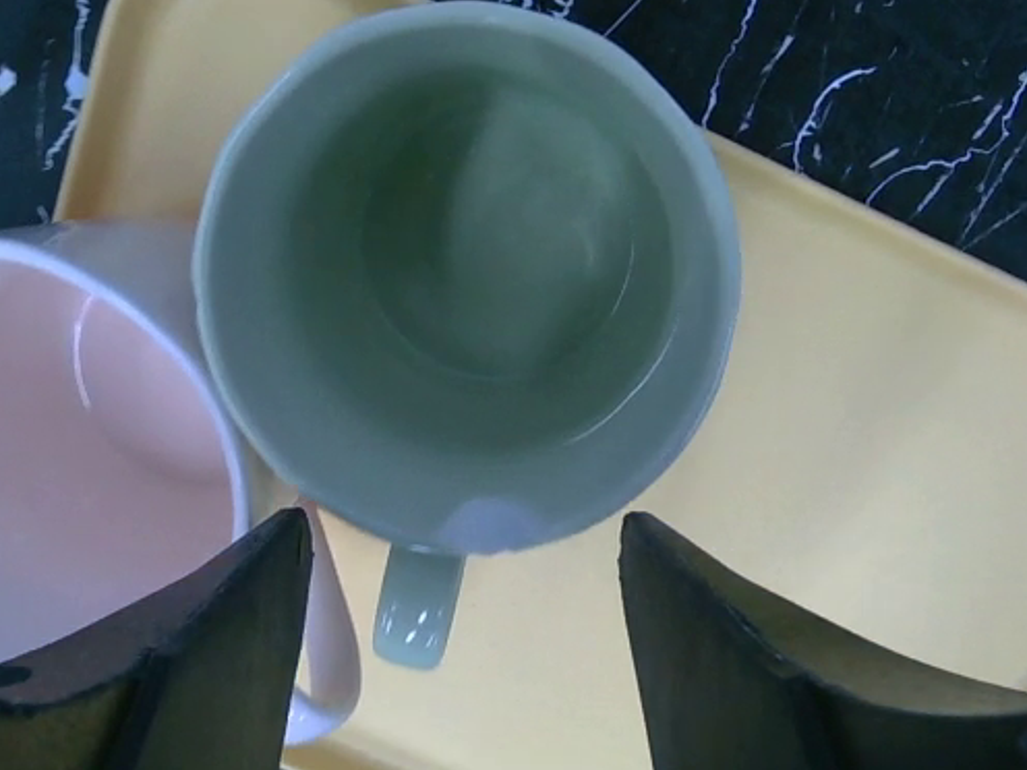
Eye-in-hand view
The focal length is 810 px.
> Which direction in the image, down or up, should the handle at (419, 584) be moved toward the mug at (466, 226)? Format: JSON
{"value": "up"}
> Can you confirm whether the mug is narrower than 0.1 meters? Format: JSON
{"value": true}
